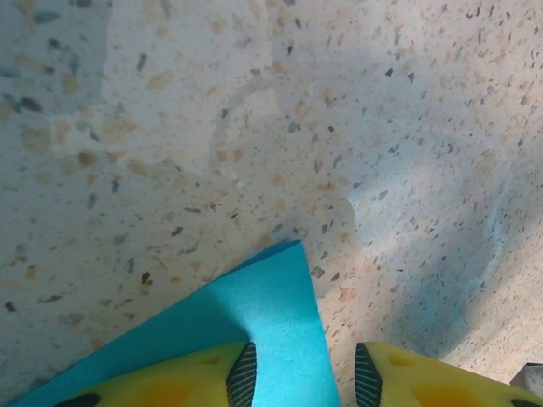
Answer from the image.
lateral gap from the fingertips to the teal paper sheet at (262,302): left 1.0 centimeters
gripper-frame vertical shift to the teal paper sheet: up 1.6 centimeters
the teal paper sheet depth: 8.8 centimeters
